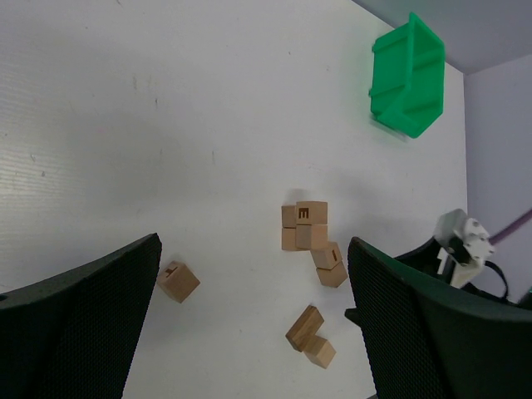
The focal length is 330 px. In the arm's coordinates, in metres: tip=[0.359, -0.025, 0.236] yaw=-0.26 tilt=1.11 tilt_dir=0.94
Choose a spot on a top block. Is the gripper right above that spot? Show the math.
Top block: at (311, 212)
Spot straight below the gripper: (128, 236)
Error right in the picture: about 0.203 m
Error up in the picture: about 0.032 m
Picture right, in the arm's axes = (cos(yaw), sin(yaw)) = (cos(-0.26), sin(-0.26)) = (0.966, -0.257)
Picture up, in the arm's axes = (-sin(yaw), cos(yaw)) = (0.257, 0.966)
Move = error right * picture right + error up * picture up = 0.203 * (0.966, -0.257) + 0.032 * (0.257, 0.966) = (0.204, -0.021) m
Goal = tip + move = (0.359, -0.025) + (0.204, -0.021) = (0.563, -0.046) m
Distance to move = sqrt(0.204^2 + (-0.021)^2) = 0.205 m
Lined up (within 0.02 m)? 0.205 >= 0.02, so no
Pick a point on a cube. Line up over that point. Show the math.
Cube: at (326, 258)
Spot straight below the gripper: (128, 236)
Error right in the picture: about 0.266 m
Error up in the picture: about -0.029 m
Picture right, in the arm's axes = (cos(yaw), sin(yaw)) = (cos(-0.26), sin(-0.26)) = (0.966, -0.257)
Picture up, in the arm's axes = (-sin(yaw), cos(yaw)) = (0.257, 0.966)
Move = error right * picture right + error up * picture up = 0.266 * (0.966, -0.257) + (-0.029) * (0.257, 0.966) = (0.250, -0.096) m
Goal = tip + move = (0.359, -0.025) + (0.250, -0.096) = (0.609, -0.121) m
Distance to move = sqrt(0.250^2 + (-0.096)^2) = 0.268 m
Lined up before the move (within 0.02 m)? 0.268 >= 0.02, so no
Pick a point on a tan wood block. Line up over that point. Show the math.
Tan wood block: at (333, 278)
Spot straight below the gripper: (128, 236)
Error right in the picture: about 0.283 m
Error up in the picture: about -0.057 m
Picture right, in the arm's axes = (cos(yaw), sin(yaw)) = (cos(-0.26), sin(-0.26)) = (0.966, -0.257)
Picture up, in the arm's axes = (-sin(yaw), cos(yaw)) = (0.257, 0.966)
Move = error right * picture right + error up * picture up = 0.283 * (0.966, -0.257) + (-0.057) * (0.257, 0.966) = (0.259, -0.128) m
Goal = tip + move = (0.359, -0.025) + (0.259, -0.128) = (0.618, -0.153) m
Distance to move = sqrt(0.259^2 + (-0.128)^2) = 0.289 m
Lined up before the move (within 0.02 m)? 0.289 >= 0.02, so no
